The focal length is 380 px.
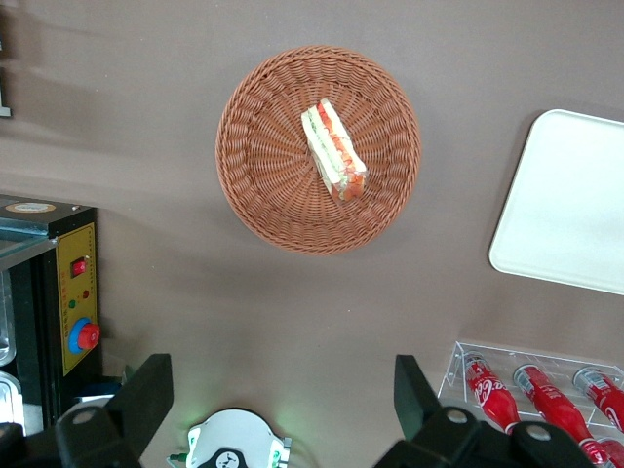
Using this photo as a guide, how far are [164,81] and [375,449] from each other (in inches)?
30.29

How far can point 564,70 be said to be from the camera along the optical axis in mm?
556

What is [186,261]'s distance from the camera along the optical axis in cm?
64.8

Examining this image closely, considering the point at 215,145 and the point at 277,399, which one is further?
the point at 277,399

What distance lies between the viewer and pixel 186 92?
0.572m

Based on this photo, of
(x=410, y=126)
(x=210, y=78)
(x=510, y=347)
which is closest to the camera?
(x=410, y=126)

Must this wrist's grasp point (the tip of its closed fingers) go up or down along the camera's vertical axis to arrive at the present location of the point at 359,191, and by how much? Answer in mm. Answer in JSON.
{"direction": "up", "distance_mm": 123}

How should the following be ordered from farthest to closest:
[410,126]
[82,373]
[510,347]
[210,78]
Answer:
1. [510,347]
2. [82,373]
3. [210,78]
4. [410,126]

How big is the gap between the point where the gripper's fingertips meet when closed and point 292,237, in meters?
0.431

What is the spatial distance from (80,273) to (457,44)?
674 millimetres

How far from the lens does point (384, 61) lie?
1.826ft

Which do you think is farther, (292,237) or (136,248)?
(136,248)

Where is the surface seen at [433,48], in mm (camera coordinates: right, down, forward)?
(174, -279, 550)

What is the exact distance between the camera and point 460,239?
631mm

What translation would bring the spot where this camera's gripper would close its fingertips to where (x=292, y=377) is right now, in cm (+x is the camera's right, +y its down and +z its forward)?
(-2.9, 20.8, 54.6)

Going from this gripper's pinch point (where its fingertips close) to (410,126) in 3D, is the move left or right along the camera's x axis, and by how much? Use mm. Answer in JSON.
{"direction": "right", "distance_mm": 147}

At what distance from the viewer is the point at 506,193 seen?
60.8 centimetres

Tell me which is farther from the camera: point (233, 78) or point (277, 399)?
point (277, 399)

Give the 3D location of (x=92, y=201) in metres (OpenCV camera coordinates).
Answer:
(-0.367, -0.062, 0.620)

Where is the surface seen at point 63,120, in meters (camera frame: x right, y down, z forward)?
(-0.391, -0.185, 0.585)

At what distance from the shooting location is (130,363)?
705 mm

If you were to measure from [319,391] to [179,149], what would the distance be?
19.66 inches

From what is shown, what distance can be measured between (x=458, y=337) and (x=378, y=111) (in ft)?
1.380

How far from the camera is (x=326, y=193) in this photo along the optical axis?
602 millimetres

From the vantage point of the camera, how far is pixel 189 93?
0.572 metres

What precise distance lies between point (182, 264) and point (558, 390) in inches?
26.43

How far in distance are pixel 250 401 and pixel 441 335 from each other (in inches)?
15.00
